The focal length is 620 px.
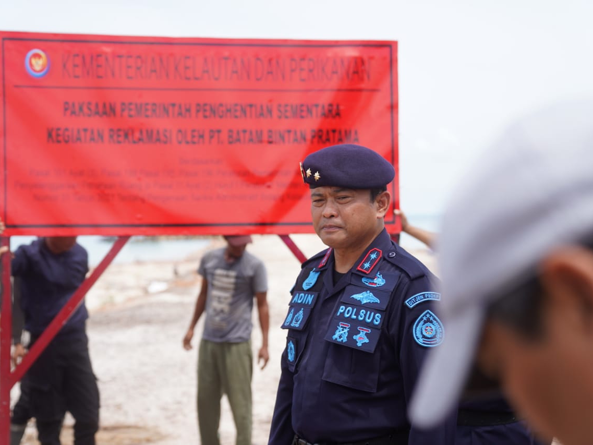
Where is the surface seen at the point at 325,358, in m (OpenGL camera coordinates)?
(0.10, -0.46, -2.10)

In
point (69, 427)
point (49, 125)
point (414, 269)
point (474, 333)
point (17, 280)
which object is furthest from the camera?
point (69, 427)

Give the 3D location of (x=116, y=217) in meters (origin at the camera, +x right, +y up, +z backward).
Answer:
(-1.00, 0.03, -3.47)

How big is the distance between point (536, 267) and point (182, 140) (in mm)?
3122

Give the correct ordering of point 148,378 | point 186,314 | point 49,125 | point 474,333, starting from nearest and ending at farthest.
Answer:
1. point 474,333
2. point 49,125
3. point 148,378
4. point 186,314

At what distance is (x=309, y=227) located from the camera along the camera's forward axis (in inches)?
138

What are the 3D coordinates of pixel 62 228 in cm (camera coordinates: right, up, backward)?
(-128, -3, -342)

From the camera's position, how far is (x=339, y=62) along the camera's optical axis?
3544mm

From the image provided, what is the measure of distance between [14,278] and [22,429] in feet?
3.33

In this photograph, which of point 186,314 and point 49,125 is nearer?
point 49,125

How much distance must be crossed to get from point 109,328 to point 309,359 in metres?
8.75

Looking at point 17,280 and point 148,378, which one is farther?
point 148,378

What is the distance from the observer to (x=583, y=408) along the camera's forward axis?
1.69ft

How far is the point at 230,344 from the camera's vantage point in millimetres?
4595

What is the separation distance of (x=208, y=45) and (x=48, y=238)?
1788mm

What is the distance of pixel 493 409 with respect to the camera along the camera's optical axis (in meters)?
2.37

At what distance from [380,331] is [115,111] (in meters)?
2.13

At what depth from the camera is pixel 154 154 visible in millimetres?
3480

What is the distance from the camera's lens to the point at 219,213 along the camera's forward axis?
351cm

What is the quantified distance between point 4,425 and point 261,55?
255 centimetres

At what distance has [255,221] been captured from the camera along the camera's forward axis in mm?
3528

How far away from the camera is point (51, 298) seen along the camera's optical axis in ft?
13.8

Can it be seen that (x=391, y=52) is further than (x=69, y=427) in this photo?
No
